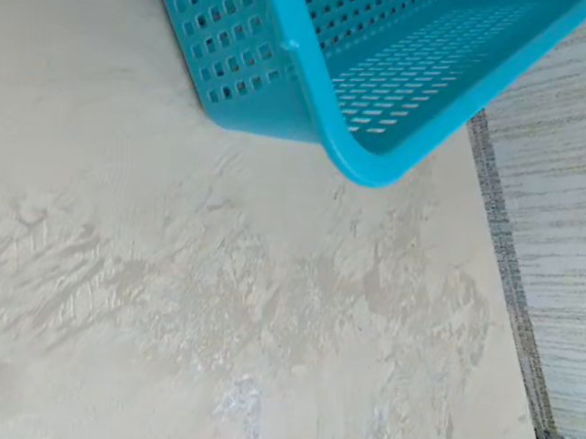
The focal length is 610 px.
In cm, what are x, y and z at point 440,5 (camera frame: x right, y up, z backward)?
(11.4, 15.8, -49.5)

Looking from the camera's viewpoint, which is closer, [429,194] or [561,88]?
[429,194]

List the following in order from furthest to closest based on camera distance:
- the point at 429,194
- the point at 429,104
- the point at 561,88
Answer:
the point at 561,88 > the point at 429,194 > the point at 429,104

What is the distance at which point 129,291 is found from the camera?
279 mm

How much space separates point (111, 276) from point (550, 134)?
1.396 feet

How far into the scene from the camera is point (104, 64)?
27.8 centimetres

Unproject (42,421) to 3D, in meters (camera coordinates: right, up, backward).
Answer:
(-0.105, -0.078, -0.245)

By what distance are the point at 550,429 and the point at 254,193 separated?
0.473 metres

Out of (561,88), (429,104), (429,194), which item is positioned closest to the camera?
(429,104)

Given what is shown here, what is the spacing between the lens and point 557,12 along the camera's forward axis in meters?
0.421

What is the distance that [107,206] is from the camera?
0.901 feet

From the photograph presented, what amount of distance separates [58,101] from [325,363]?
21.2 cm

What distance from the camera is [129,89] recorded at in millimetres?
287

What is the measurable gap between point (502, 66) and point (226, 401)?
8.71 inches

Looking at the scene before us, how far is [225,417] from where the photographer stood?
316 mm

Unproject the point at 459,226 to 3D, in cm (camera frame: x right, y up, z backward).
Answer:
(13.3, -0.6, -51.0)

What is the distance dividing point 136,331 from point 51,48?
4.88 inches

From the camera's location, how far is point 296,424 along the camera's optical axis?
354 mm

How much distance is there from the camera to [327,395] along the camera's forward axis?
0.376 m

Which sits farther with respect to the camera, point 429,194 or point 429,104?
point 429,194

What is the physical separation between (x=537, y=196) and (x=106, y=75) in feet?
1.415

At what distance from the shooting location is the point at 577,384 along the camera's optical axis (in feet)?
2.015
